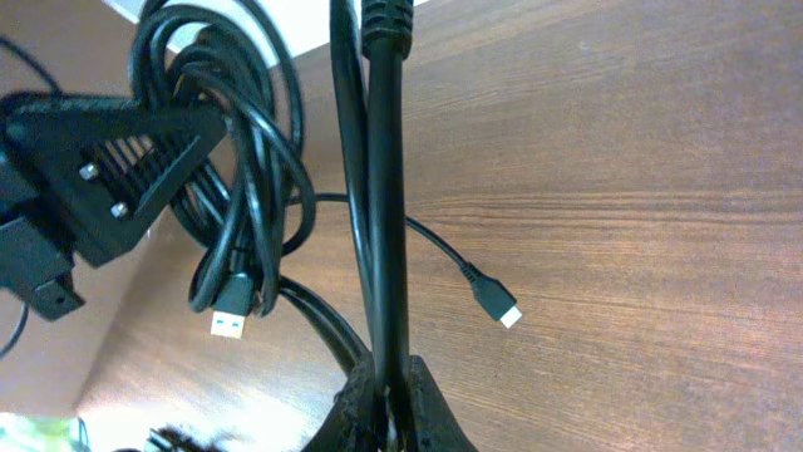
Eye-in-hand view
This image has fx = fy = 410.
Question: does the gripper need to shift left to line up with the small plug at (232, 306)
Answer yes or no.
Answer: yes

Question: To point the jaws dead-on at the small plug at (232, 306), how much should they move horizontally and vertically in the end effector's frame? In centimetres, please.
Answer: left by 8 centimetres and down by 4 centimetres

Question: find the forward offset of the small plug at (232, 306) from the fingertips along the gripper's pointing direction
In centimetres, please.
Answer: 8 centimetres

